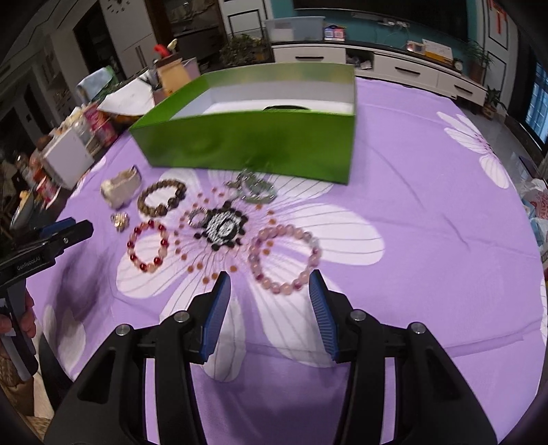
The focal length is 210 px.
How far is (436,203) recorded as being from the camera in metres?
0.162

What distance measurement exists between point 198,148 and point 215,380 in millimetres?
219

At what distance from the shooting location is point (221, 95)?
35.0 centimetres

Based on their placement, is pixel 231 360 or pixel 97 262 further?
pixel 97 262

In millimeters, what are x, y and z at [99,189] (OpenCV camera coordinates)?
(-300, -58, 276)

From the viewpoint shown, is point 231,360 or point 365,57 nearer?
point 231,360

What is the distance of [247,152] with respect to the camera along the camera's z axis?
0.651 ft

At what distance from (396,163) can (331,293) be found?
0.610 ft

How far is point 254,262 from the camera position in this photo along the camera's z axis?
0.526 feet

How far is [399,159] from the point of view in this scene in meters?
0.204

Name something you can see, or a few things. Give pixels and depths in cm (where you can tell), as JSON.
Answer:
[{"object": "small ring", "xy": [196, 217]}, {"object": "black-and-white flower brooch", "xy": [221, 228], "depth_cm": 18.5}, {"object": "pink bead bracelet", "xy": [284, 262]}, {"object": "black watch", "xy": [287, 108]}]

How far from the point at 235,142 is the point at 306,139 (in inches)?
2.73

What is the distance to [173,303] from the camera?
0.148m

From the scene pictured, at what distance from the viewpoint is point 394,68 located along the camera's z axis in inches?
44.77

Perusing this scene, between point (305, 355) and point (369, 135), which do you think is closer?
point (305, 355)

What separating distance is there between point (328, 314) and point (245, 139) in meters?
0.163

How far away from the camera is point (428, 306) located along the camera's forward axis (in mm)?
114

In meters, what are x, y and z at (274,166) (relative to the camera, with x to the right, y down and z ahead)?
(0.003, -0.056, 0.203)
